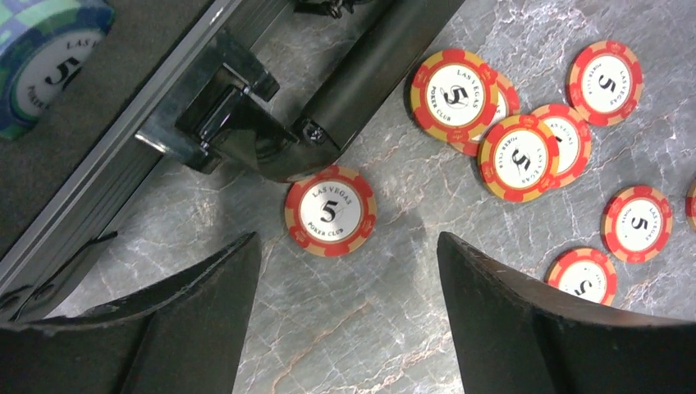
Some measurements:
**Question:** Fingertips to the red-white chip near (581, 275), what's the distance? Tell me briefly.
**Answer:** The gap from the gripper tips to the red-white chip near (581, 275) is around 12.1 centimeters.

